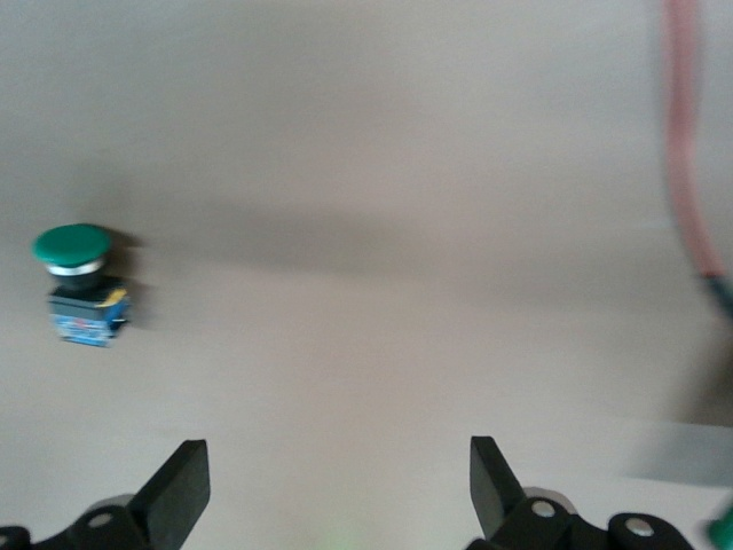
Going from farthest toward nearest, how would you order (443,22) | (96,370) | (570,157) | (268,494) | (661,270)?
(268,494) → (96,370) → (661,270) → (570,157) → (443,22)

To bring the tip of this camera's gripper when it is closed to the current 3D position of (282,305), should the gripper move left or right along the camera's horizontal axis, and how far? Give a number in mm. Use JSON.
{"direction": "left", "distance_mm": 50}

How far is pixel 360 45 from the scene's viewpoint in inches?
8.50

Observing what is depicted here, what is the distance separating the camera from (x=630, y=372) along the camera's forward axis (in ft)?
1.012

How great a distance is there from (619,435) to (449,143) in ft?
0.878

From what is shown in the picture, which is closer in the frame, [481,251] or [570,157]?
[570,157]

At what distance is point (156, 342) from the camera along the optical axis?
0.332m

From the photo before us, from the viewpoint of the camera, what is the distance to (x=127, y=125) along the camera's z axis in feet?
0.807

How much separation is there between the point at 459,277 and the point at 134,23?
223 mm

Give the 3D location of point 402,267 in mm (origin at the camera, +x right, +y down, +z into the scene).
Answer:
(20, -8, 280)

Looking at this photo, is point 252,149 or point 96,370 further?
point 96,370

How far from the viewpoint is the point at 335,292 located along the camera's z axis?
0.965 feet

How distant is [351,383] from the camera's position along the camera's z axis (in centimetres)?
33.6

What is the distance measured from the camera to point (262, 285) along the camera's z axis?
296 millimetres

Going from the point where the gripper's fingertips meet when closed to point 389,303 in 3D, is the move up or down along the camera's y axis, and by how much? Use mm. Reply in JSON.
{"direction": "up", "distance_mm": 47}

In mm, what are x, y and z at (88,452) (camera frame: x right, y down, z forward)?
(-264, 161, 412)

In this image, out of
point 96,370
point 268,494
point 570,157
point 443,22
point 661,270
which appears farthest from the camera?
point 268,494

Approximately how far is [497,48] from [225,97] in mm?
141

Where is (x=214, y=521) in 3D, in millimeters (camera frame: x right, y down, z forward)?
(-162, 252, 459)

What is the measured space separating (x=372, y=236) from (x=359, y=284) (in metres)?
0.036

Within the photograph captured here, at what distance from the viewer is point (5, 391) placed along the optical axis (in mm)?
376

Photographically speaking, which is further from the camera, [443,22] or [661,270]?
[661,270]

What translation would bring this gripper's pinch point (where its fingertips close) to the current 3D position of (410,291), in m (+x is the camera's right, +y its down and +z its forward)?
(0.037, -0.055, 0.124)

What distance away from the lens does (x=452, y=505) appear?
1.340 feet

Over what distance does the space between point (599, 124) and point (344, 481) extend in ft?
1.141

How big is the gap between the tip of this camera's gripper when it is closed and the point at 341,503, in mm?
298

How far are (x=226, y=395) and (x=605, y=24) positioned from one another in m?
0.344
